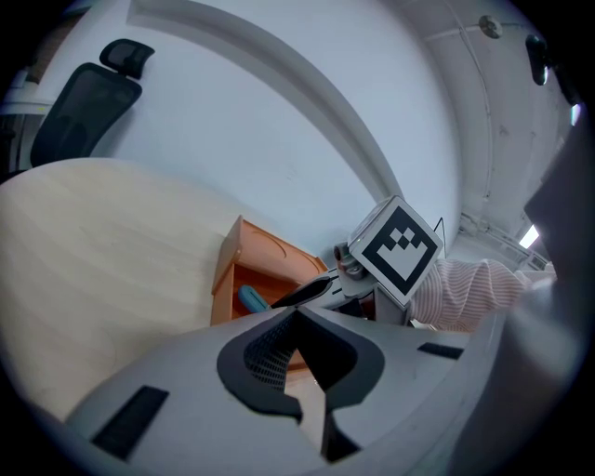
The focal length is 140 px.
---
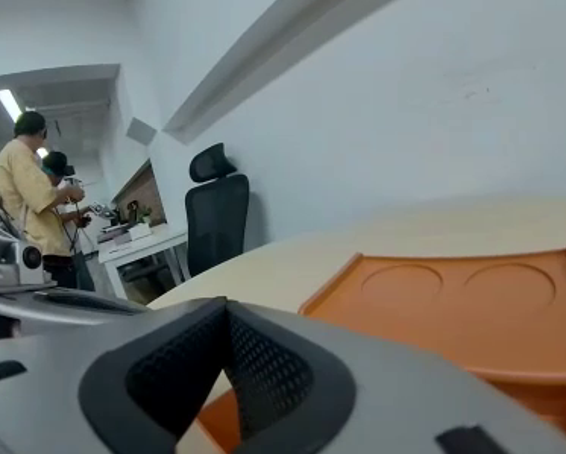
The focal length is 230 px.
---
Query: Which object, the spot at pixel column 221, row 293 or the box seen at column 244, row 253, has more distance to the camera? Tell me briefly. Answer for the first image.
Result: The box seen at column 244, row 253 is more distant.
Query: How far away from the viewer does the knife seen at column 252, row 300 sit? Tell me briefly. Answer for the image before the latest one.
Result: About 15.1cm.
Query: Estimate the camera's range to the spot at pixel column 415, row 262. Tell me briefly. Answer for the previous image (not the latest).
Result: 9.6cm from the camera.
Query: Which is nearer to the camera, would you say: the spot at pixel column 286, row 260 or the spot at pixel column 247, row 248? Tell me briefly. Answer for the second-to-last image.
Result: The spot at pixel column 247, row 248 is nearer the lens.
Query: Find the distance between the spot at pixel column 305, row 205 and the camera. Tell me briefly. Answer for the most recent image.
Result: The spot at pixel column 305, row 205 sits about 98.5cm away.
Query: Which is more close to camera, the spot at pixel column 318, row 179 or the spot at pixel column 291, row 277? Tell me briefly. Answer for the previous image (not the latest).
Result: The spot at pixel column 291, row 277.
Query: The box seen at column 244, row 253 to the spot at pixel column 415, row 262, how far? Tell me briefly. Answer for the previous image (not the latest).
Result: About 19.6cm, straight-line.
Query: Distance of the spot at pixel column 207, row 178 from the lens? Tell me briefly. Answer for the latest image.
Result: Around 117.6cm.
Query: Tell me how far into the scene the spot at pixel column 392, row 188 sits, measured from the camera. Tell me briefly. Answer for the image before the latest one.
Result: That's 95.8cm.
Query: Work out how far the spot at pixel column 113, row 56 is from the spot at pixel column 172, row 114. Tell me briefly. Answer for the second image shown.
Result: Best guess: 72.2cm.
